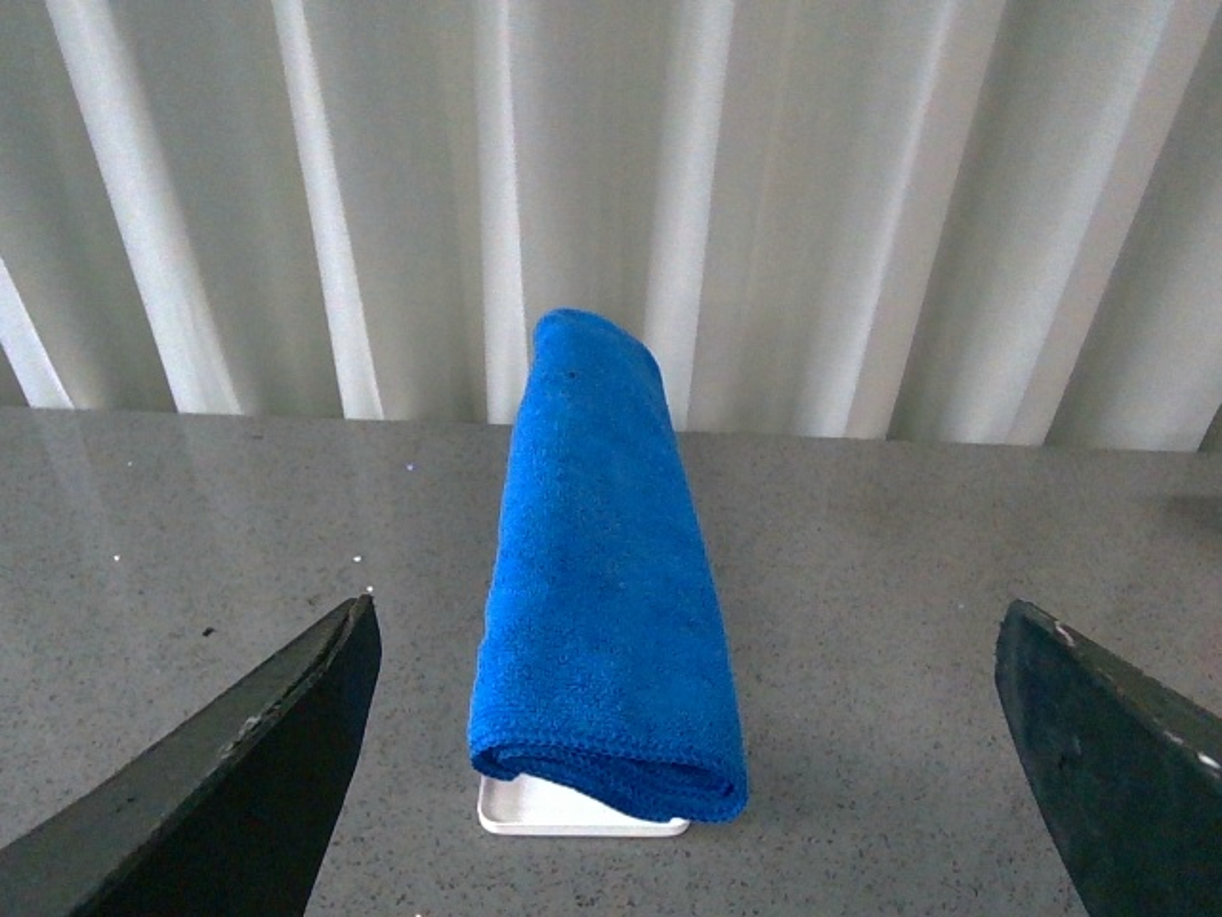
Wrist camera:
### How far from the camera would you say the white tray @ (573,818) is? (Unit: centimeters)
roughly 37.6 cm

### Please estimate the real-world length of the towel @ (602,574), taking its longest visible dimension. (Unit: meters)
roughly 0.307 m

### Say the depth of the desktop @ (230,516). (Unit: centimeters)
roughly 58.5 cm

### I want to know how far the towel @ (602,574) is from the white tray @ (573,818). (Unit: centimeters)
roughly 13.6 cm

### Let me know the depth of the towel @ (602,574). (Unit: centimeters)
roughly 33.1 cm

